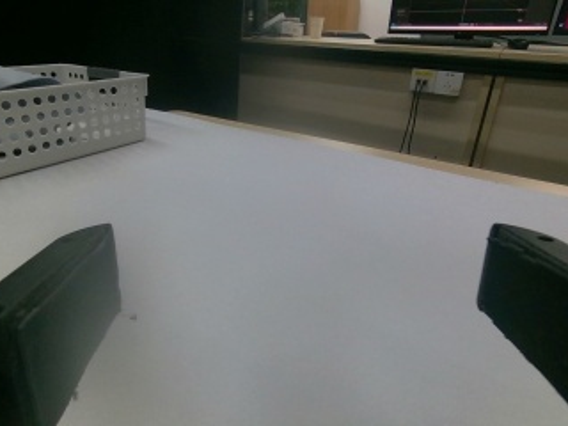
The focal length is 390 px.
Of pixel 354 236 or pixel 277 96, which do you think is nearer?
pixel 354 236

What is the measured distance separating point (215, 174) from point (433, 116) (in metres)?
1.220

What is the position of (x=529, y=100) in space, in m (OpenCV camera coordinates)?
(0.777, -0.358, 1.256)

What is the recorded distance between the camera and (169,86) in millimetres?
1016

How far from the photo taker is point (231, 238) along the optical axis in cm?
28.9

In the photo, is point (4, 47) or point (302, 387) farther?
point (4, 47)

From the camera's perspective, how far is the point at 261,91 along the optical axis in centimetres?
176.2

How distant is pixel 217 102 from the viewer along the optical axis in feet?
3.841

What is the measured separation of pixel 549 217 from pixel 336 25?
1.976 meters

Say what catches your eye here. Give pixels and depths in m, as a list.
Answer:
- basket (22, 125): 0.369 m

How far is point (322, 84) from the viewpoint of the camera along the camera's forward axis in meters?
1.588

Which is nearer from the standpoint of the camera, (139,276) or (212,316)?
(212,316)

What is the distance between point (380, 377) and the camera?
7.26 inches

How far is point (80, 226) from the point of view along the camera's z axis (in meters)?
0.295

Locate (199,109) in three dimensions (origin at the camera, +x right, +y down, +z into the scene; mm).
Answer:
(-250, -306, 1125)

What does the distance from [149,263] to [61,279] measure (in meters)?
0.200

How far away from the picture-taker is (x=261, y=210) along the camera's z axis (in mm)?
332

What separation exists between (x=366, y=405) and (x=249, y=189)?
0.783 feet
